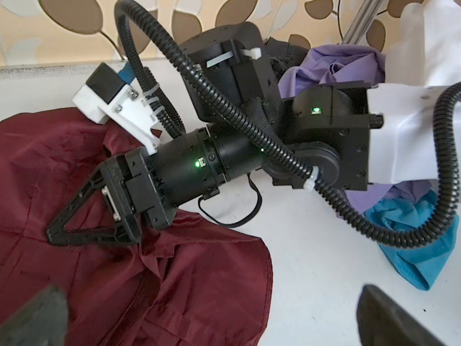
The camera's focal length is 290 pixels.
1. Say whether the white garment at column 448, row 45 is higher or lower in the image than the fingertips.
Higher.
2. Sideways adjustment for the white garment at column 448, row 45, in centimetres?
29.1 centimetres right.
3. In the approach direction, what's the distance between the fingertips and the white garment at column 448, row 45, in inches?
11.8 inches.
